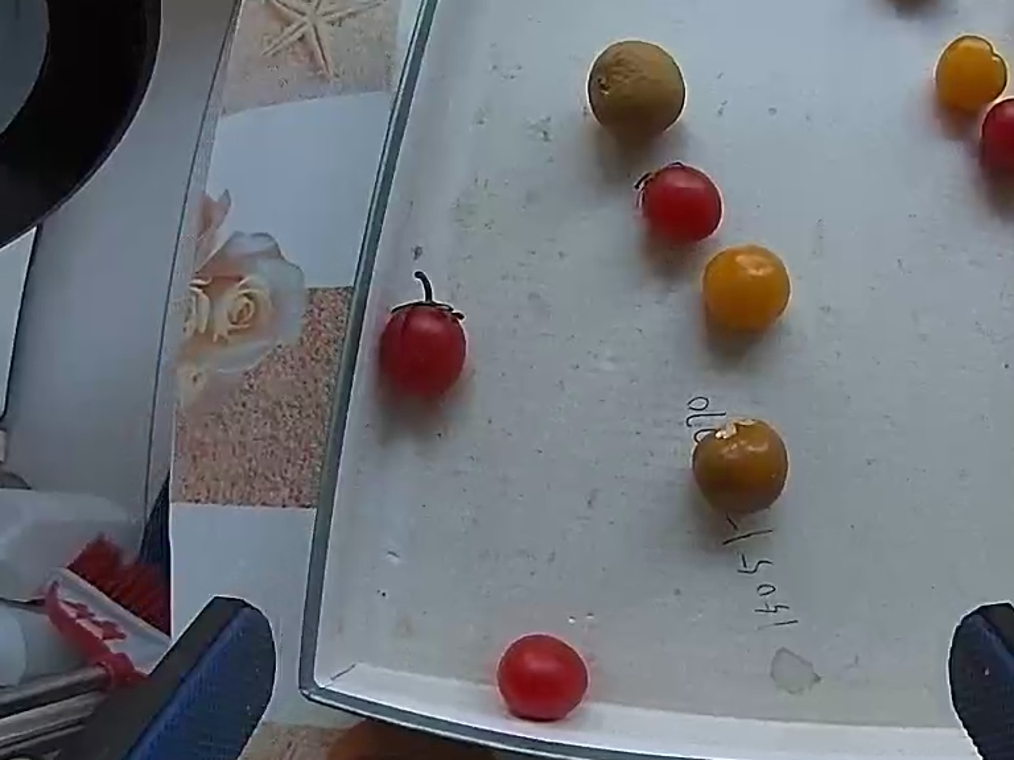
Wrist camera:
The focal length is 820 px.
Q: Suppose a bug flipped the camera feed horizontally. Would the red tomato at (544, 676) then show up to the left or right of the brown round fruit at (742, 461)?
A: Right.
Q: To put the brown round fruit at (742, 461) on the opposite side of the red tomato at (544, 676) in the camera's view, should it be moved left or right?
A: Left.
